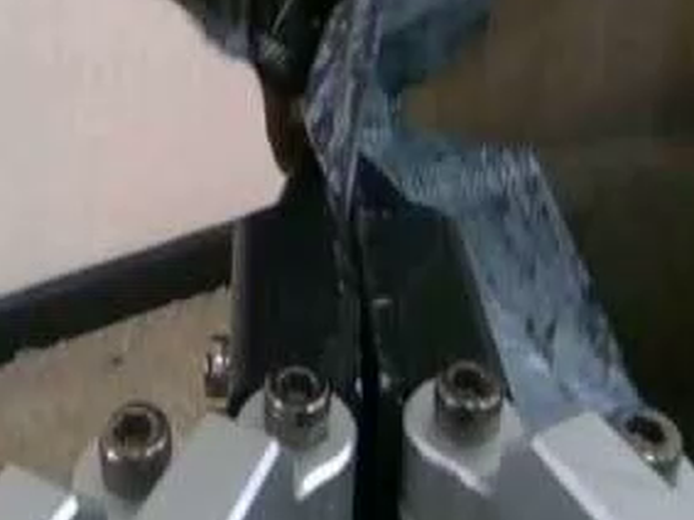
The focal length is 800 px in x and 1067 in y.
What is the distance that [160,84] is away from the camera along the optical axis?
0.567 metres

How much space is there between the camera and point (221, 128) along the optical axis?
61.0 centimetres

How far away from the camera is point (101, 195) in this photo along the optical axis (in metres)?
0.598

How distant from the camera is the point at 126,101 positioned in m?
0.562

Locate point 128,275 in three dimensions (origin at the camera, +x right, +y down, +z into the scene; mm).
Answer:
(-180, 10, 645)

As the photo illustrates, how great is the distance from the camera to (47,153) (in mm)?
558

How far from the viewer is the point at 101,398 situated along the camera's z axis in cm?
62.4

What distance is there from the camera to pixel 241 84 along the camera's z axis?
596mm

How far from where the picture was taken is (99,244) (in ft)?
2.040

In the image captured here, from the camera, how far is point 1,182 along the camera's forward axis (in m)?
0.553

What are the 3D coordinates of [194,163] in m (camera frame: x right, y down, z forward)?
(-0.120, -0.057, 0.617)

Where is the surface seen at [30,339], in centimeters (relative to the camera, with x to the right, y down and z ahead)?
(-26.0, 5.0, 63.4)
